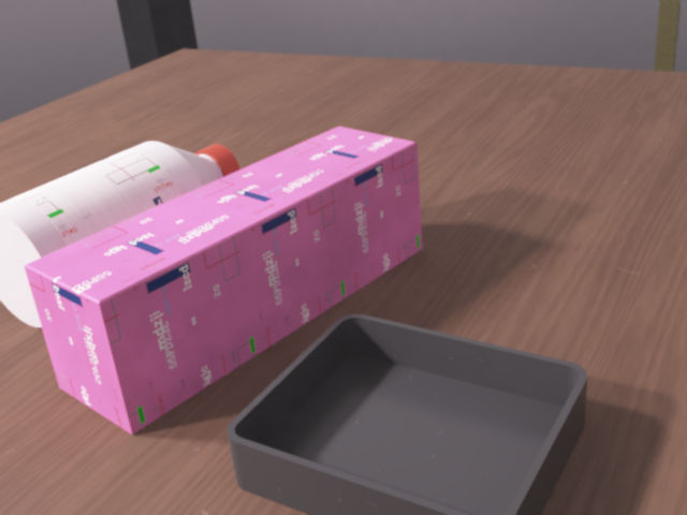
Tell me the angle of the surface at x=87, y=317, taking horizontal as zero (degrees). 90 deg
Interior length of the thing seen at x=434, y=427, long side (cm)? 10.4 cm
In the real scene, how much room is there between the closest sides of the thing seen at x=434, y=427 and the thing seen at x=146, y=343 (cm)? 3.6 cm
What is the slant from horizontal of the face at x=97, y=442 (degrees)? 0 deg
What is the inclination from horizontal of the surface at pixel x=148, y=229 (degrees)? 0 deg
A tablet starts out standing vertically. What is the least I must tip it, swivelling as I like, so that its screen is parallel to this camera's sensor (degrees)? 27 deg
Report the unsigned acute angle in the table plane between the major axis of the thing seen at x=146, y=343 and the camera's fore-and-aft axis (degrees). 44 deg
